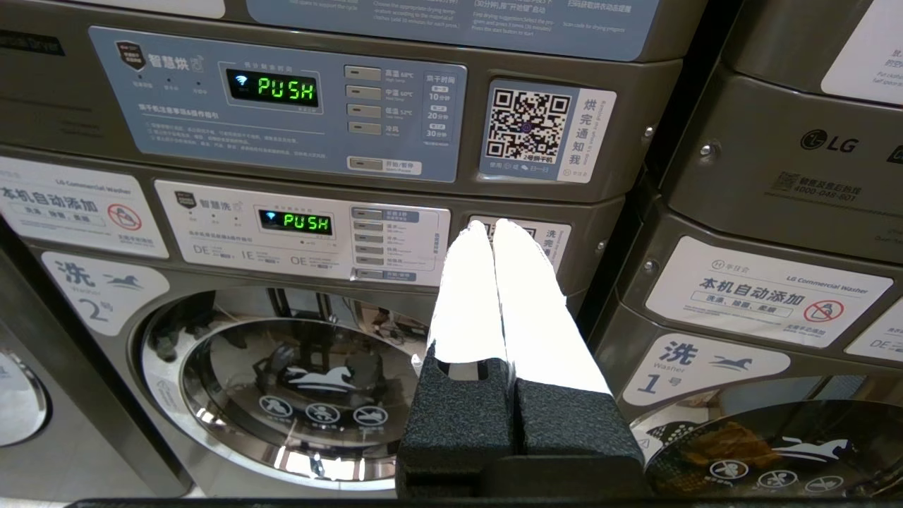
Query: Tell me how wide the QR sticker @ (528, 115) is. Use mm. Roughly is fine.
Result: approximately 62 mm
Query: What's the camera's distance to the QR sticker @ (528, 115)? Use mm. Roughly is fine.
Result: approximately 376 mm
